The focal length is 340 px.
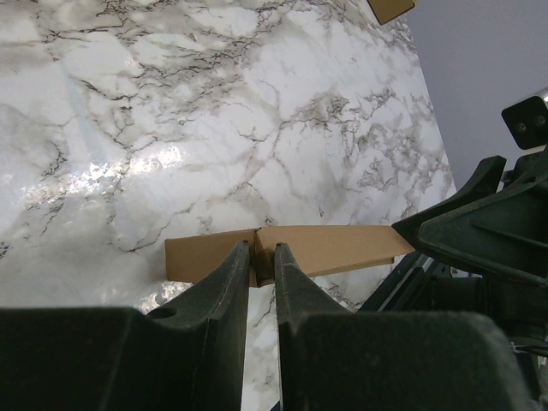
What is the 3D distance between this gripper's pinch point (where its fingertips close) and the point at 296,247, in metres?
0.021

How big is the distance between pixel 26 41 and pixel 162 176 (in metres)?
0.095

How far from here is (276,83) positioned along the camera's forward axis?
0.996 feet

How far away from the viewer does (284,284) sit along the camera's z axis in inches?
3.78

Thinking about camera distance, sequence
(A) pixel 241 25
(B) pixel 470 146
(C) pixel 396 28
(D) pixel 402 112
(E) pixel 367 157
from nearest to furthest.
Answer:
(A) pixel 241 25 → (E) pixel 367 157 → (D) pixel 402 112 → (C) pixel 396 28 → (B) pixel 470 146

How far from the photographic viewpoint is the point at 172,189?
21.5 cm

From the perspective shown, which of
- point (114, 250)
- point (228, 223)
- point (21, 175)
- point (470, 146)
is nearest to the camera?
point (21, 175)

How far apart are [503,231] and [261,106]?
0.201 m

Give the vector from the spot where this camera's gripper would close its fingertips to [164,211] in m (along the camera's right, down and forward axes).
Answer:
(-0.063, -0.017, 0.060)

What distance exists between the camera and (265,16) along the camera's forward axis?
309mm

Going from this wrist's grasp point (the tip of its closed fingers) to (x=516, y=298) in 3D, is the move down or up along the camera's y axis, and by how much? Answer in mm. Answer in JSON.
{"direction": "down", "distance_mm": 77}

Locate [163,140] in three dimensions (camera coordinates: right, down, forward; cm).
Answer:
(-7.3, -4.4, 21.6)

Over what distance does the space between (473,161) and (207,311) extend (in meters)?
0.687

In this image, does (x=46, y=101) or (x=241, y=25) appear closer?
(x=46, y=101)

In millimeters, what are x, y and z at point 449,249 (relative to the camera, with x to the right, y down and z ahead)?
(110, 25, 212)

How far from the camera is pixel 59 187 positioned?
6.70 inches

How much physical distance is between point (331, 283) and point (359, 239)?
0.126 meters

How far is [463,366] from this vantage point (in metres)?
0.031

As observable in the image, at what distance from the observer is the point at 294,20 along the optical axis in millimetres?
340

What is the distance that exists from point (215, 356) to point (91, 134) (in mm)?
166

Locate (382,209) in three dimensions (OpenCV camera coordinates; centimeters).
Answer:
(12.9, 0.0, 40.8)

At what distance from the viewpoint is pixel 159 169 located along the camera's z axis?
0.211m

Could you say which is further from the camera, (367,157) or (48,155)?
(367,157)

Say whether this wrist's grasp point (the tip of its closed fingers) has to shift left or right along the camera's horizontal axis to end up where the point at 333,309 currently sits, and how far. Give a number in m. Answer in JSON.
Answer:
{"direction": "right", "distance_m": 0.020}

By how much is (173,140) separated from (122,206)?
0.056 metres

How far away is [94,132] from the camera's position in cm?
18.7
